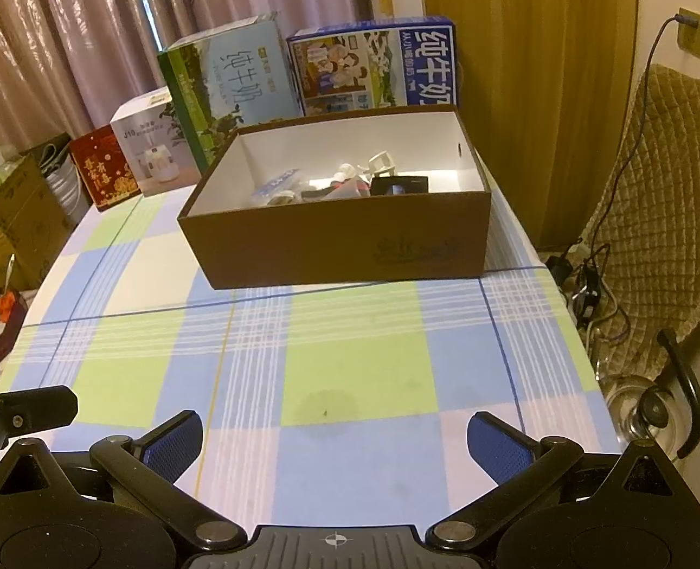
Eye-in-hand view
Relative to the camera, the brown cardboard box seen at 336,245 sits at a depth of 44.1 centimetres.
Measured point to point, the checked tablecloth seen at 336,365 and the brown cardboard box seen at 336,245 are 13.0 centimetres apart.
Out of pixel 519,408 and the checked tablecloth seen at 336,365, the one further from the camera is the checked tablecloth seen at 336,365.
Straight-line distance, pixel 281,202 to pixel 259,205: 7.3 centimetres.
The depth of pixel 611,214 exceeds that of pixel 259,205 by 20.8 centimetres.
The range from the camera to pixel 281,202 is 53.8 centimetres.
